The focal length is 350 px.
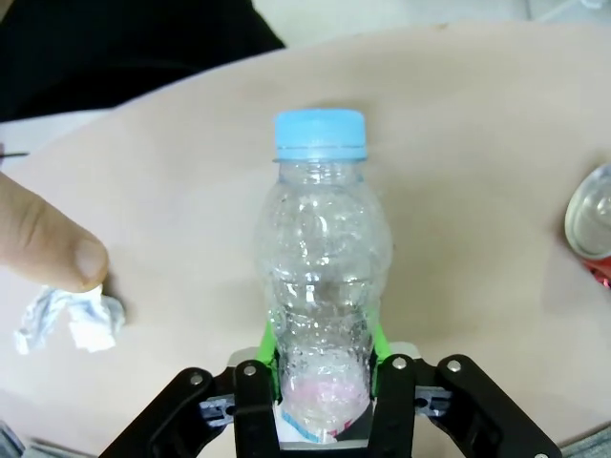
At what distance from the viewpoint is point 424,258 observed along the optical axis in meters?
0.152

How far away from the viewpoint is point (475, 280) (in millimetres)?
151

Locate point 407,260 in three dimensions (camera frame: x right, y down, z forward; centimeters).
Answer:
(4.6, 1.2, 15.4)

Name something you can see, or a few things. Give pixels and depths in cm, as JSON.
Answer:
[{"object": "wad", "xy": [94, 331], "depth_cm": 16.7}, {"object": "bottle", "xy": [321, 278], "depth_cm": 10.5}]

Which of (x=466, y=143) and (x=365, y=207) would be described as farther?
(x=466, y=143)

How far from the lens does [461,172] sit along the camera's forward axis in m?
0.140

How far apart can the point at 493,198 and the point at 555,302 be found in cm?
6.9

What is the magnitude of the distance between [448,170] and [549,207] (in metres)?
0.056

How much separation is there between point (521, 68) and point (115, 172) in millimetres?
206

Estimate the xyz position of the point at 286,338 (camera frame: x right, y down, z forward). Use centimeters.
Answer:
(-0.6, 3.5, 11.5)

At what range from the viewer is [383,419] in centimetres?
8.2

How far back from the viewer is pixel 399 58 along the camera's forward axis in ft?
0.432

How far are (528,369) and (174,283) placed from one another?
20.1 centimetres

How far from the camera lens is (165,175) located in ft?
0.526

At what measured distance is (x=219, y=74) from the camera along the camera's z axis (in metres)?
0.143

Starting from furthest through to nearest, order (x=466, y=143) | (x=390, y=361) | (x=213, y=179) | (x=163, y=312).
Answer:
(x=163, y=312)
(x=213, y=179)
(x=466, y=143)
(x=390, y=361)

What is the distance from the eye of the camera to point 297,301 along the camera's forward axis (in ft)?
0.356

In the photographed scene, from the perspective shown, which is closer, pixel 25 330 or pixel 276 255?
pixel 276 255
